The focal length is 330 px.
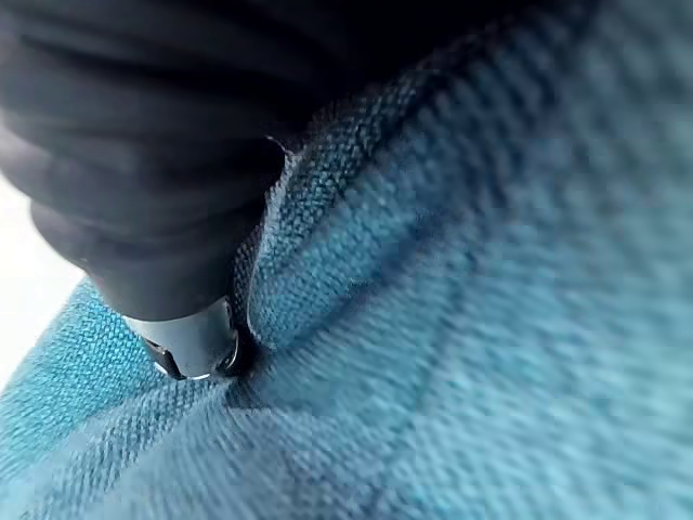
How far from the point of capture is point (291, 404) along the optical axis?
0.061 meters

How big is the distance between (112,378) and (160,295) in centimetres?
4.5

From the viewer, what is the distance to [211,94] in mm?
40

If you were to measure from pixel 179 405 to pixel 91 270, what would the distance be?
35mm

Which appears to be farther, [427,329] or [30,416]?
[30,416]

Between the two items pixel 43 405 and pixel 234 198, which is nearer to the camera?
pixel 234 198

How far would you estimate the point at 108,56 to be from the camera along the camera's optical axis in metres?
0.035

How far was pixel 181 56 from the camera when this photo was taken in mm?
37

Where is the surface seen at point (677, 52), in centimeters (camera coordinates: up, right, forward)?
(2.1, 3.3, 3.0)

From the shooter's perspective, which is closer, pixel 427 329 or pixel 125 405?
pixel 427 329

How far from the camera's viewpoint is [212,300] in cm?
7.2

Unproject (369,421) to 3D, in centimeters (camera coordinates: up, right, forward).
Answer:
(-2.3, 0.5, 5.0)

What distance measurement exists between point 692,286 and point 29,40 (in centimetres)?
8.5

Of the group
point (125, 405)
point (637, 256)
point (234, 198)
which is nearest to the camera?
point (637, 256)

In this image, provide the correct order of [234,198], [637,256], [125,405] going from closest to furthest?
[637,256], [234,198], [125,405]

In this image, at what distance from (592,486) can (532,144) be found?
3.7 centimetres

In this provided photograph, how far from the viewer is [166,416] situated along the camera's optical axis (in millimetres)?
73

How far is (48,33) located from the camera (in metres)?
0.033

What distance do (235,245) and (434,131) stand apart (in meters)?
0.042

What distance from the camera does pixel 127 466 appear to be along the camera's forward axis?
6.8 cm

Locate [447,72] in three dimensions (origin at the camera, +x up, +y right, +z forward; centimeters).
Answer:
(2.7, 1.5, 4.4)

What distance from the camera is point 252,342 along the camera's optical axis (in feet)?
0.241

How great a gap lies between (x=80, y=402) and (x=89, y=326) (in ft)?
0.070
